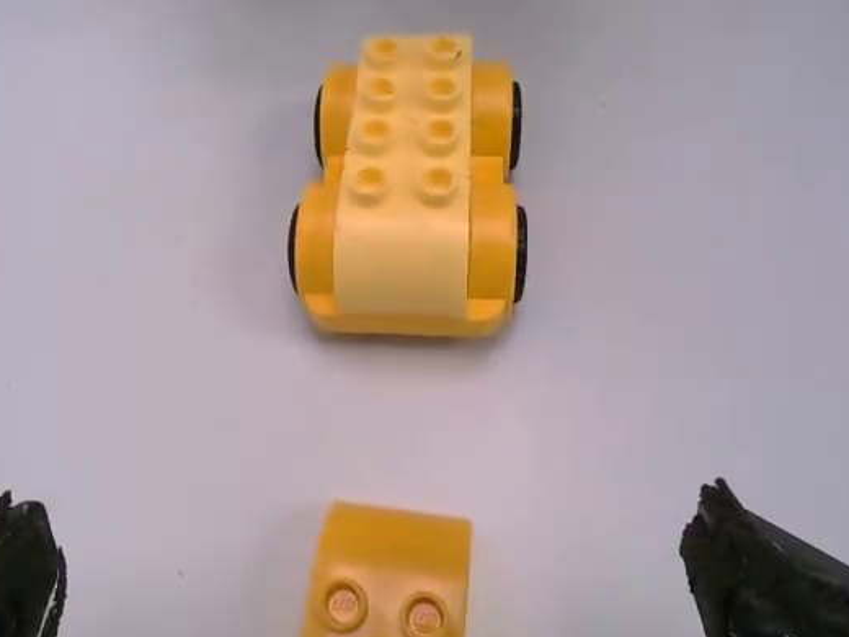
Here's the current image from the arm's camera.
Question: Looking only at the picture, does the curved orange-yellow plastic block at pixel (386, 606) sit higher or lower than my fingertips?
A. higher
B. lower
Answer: B

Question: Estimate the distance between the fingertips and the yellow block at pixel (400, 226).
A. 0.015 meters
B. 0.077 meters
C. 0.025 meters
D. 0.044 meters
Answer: B

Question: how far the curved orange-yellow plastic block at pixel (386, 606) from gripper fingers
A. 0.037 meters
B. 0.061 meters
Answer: A

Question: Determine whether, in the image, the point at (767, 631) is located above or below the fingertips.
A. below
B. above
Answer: A

